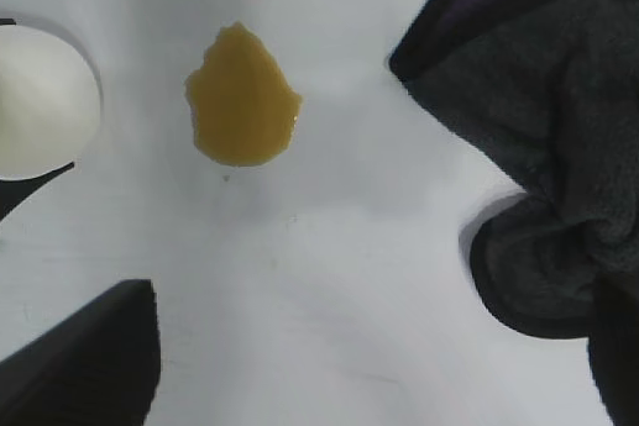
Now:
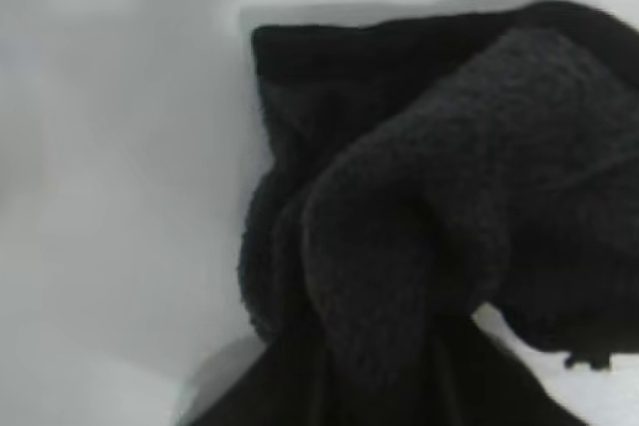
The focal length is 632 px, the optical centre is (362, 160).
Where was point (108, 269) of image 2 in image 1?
[98, 169]
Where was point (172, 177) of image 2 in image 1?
[115, 127]
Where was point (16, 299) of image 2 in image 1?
[66, 189]
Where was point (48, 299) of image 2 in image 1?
[78, 186]
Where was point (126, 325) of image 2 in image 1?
[107, 190]
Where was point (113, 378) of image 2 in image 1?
[105, 214]
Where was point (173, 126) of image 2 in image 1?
[113, 108]
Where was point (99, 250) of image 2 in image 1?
[93, 162]
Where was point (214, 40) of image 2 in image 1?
[122, 72]
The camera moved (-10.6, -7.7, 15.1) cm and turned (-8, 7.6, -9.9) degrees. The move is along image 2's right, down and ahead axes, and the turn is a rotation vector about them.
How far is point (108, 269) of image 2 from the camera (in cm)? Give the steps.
In image 1: (98, 169)
Lens distortion: small
Corrected for the turn = (98, 169) rotated by (8, -7.6, 9.9) degrees = (0, 21)
Parallax in y = 21 - 269 = -248 px
Pixels from centre = 21 - 160 = -139 px
Depth = (focal length × move down - pixels from centre × move ahead) / parallax = (632 × (-7.7) - (-139) × 15.1) / (-248) = (-4866.4 - (-2098.9)) / (-248) = -2767.5 / (-248) = 11.2 cm
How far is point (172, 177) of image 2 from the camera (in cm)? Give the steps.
In image 1: (115, 127)
Lens distortion: small
Corrected for the turn = (115, 127) rotated by (8, -7.6, 9.9) degrees = (24, -21)
Parallax in y = -21 - 177 = -198 px
Pixels from centre = -21 - 160 = -181 px
Depth = (focal length × move down - pixels from centre × move ahead) / parallax = (632 × (-7.7) - (-181) × 15.1) / (-198) = (-4866.4 - (-2733.1)) / (-198) = -2133.3 / (-198) = 10.8 cm
